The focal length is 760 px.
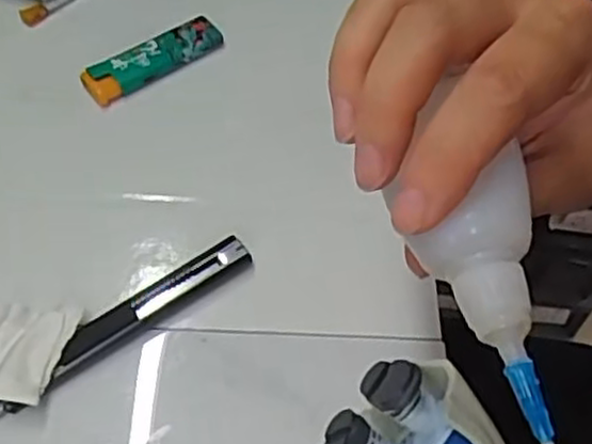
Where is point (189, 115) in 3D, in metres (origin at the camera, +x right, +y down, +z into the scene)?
(-0.056, -0.056, 0.396)

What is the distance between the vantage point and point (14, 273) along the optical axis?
1.095ft

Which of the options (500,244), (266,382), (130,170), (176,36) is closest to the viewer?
(500,244)

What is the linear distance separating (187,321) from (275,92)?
0.150m

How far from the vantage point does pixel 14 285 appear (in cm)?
33.1

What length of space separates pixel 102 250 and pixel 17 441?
91 millimetres

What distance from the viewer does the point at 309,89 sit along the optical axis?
0.421 metres

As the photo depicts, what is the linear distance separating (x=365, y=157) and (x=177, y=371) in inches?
6.38

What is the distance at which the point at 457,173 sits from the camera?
17.7cm

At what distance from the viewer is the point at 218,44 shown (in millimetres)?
423

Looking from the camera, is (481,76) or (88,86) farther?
(88,86)

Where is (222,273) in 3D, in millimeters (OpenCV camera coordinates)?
(-32, 22, 334)

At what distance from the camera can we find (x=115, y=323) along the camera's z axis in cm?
31.8

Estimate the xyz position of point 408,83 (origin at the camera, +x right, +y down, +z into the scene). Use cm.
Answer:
(2.7, -3.3, 18.3)

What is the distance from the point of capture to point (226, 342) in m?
0.325

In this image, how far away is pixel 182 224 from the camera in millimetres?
355

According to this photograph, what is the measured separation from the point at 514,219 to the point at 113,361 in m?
0.192

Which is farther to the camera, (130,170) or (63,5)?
(63,5)

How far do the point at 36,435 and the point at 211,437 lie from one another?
67mm

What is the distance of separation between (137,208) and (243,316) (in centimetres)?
7.6

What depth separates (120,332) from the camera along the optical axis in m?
0.316

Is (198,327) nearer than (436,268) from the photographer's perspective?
No

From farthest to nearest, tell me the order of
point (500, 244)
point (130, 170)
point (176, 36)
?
point (176, 36)
point (130, 170)
point (500, 244)
